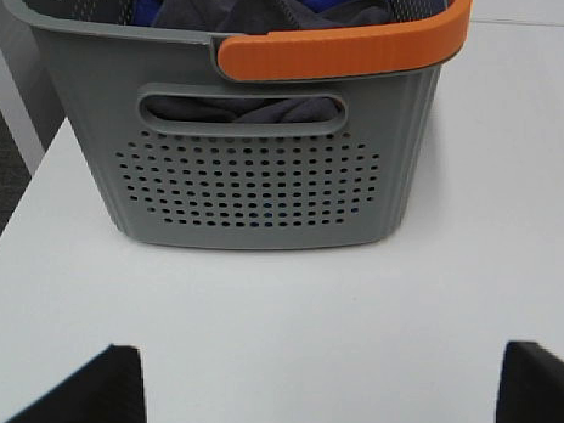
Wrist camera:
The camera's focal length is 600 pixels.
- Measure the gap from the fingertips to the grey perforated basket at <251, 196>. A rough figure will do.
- Around 12 in.
